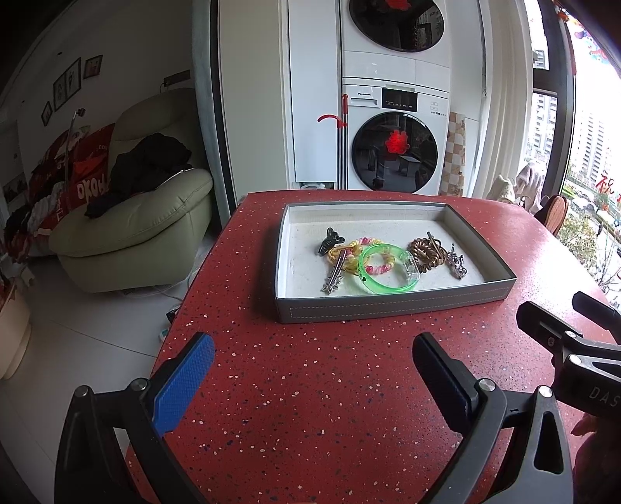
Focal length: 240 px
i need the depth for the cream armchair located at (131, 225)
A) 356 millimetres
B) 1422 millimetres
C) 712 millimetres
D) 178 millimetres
C)
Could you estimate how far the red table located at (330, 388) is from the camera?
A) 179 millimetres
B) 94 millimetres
A)
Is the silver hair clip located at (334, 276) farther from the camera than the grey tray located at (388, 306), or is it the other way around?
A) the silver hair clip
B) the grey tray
A)
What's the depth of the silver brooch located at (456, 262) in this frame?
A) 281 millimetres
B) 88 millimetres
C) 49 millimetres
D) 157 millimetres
A)
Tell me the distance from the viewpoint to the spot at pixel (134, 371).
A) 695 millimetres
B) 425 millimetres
A)
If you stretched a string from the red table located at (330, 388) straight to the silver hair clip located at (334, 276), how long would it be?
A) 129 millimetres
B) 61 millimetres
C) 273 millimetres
A)
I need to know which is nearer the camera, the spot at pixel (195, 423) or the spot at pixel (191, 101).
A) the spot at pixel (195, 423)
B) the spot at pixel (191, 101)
A)
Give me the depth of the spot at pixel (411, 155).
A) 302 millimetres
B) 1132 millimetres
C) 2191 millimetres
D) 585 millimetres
B)
